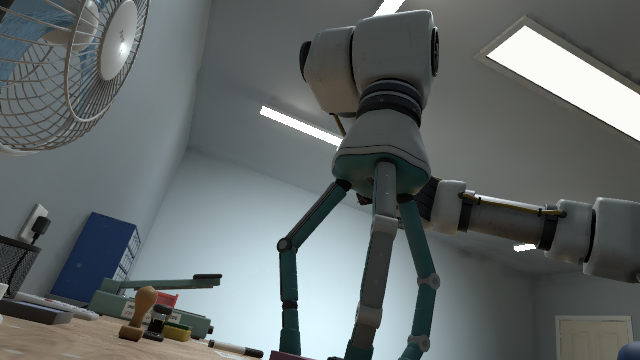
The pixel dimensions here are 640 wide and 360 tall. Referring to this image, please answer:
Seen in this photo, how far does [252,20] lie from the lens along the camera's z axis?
7.352 ft

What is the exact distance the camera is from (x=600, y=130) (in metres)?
2.415

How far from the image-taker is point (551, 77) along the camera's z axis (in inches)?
83.29

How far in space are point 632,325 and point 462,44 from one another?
13.291ft

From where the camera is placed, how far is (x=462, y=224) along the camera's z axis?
623mm

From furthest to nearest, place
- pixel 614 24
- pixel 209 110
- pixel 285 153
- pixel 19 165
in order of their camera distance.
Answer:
pixel 285 153 > pixel 209 110 > pixel 614 24 > pixel 19 165

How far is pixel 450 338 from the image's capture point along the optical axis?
178.99 inches

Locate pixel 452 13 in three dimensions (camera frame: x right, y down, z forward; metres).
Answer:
(0.673, -0.845, 1.898)

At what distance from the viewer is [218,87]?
2943 mm

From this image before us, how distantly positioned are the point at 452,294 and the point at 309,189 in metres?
2.286

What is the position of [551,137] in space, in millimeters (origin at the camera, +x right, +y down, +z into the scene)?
(1601, -294, 2585)

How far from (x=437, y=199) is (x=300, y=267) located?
11.874 ft

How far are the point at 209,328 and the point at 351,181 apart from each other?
0.950m

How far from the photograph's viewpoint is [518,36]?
75.87 inches

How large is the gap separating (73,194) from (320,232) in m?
3.342

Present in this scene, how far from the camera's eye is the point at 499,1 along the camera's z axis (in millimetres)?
1785

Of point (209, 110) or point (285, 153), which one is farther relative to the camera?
point (285, 153)

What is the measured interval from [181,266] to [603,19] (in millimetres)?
3666

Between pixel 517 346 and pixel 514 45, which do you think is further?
pixel 517 346

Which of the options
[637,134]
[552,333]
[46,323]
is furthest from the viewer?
[552,333]

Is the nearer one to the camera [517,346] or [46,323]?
[46,323]

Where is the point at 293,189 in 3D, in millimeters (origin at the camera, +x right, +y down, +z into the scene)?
(-310, 111, 4379)

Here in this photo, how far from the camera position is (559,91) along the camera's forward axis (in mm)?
2194
